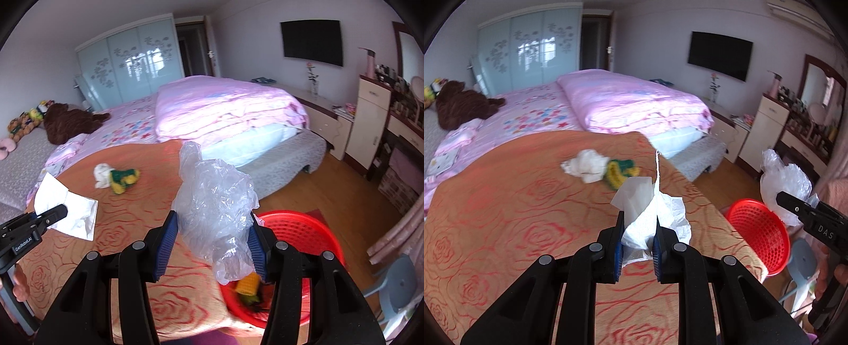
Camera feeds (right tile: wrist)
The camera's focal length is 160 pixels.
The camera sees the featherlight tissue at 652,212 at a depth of 10 cm.
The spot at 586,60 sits 290 cm from the camera.
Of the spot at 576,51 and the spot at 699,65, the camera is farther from the spot at 576,51.
